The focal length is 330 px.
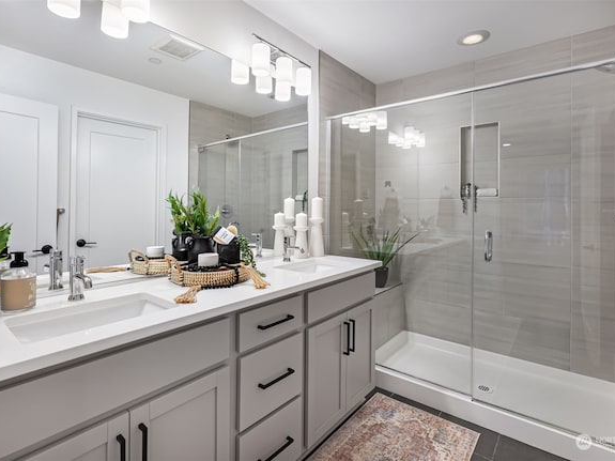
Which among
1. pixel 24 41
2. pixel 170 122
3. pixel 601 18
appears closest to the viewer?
pixel 24 41

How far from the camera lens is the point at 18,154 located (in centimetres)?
118

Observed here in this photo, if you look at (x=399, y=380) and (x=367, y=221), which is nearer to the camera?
(x=399, y=380)

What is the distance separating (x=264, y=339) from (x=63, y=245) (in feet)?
2.87

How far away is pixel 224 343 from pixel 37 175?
3.03 ft

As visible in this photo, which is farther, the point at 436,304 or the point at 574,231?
the point at 436,304

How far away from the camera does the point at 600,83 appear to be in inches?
76.5

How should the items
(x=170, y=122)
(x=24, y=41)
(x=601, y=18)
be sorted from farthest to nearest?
(x=601, y=18) → (x=170, y=122) → (x=24, y=41)

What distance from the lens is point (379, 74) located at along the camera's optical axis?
2.92m

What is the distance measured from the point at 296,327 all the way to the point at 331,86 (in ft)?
6.45

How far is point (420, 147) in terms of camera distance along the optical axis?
2620mm

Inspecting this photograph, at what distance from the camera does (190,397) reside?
1046 mm

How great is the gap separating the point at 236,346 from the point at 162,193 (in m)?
0.84

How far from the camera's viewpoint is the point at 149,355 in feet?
3.12

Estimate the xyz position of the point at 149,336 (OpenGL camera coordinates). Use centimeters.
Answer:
(-45, -30, -94)

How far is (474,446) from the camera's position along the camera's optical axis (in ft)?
5.53

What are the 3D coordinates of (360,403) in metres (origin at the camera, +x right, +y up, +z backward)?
(0.33, -1.07, -2.02)

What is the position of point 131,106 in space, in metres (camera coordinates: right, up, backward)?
(-0.78, 0.55, -1.47)

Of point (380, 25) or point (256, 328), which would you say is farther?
point (380, 25)

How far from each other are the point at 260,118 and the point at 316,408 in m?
1.68

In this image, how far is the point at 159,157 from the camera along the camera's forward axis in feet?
5.17

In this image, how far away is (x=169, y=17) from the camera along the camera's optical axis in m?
1.60

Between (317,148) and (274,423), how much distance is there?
1813 mm
